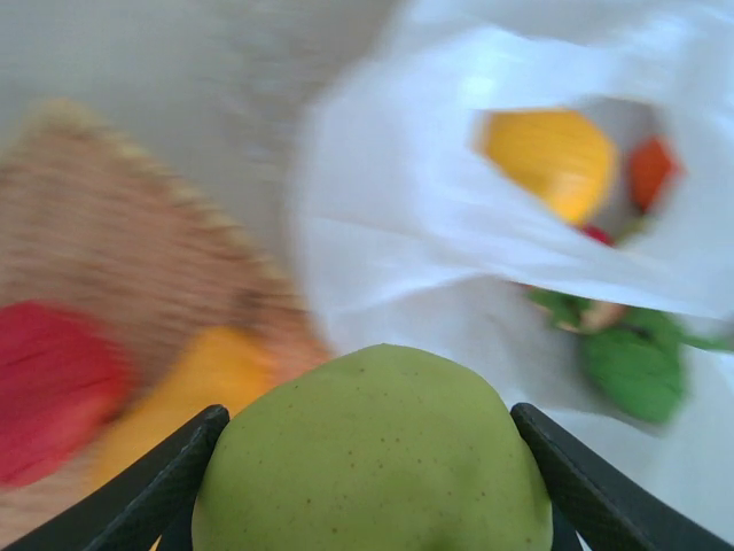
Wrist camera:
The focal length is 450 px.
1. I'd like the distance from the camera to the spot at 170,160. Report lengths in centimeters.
22.8 centimeters
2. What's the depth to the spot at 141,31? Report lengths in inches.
9.2 inches
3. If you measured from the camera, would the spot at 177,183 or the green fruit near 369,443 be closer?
the green fruit near 369,443
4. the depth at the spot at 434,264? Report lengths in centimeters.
24.3 centimeters
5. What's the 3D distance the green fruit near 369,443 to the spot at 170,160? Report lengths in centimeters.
20.3 centimeters
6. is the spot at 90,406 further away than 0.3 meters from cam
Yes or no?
no
